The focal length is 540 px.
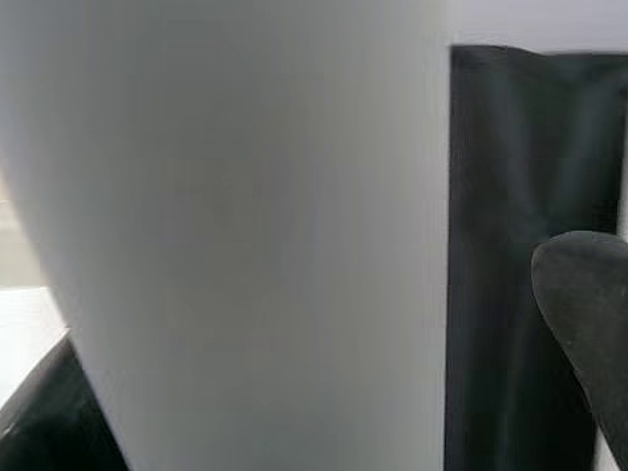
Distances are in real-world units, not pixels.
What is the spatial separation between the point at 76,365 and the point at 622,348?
69mm

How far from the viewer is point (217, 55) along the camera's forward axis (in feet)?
0.169

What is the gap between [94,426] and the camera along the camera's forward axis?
6.5 centimetres

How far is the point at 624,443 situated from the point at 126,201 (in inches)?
2.69

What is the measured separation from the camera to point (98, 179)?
5.5 cm

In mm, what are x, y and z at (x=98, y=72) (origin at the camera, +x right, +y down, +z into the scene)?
(-20, -15, 50)

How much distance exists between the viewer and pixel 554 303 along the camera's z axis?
8.6cm

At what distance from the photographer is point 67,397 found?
6.5cm

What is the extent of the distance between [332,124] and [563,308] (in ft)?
0.170

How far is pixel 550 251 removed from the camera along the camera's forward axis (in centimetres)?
9.1

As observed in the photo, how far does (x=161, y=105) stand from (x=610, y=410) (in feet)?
0.225

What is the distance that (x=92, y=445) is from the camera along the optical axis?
0.214 feet

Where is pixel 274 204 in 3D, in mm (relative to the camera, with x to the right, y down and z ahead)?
(-4, -3, 58)

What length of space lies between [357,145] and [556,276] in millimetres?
47

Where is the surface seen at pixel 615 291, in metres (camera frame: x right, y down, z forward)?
(0.041, 0.008, 0.072)

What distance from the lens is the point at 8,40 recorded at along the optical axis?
0.046m

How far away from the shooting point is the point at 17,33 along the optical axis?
46mm
